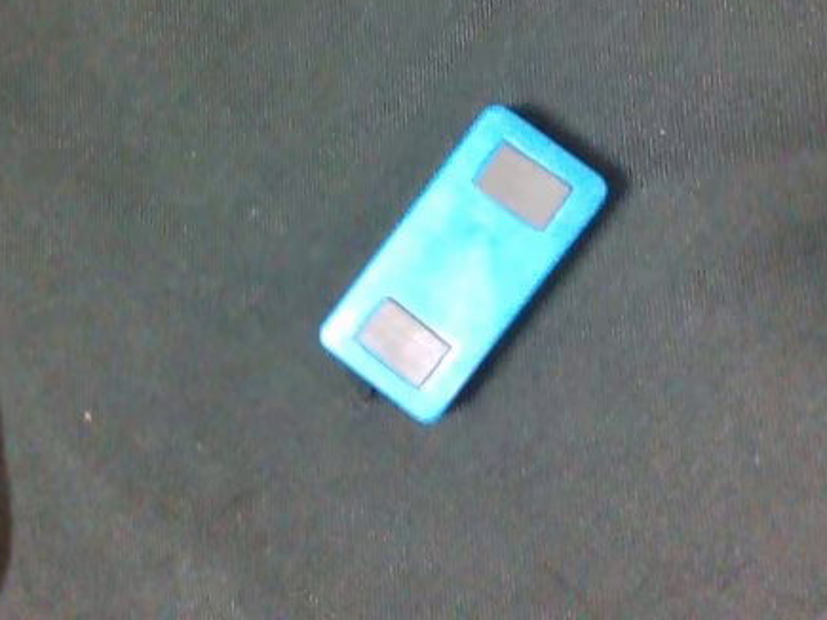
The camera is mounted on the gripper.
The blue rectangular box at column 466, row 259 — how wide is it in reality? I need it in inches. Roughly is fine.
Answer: 2 in.
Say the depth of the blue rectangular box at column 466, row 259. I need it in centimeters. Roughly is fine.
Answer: 41 cm.
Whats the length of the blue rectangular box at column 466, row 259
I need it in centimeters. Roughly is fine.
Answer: 11 cm.
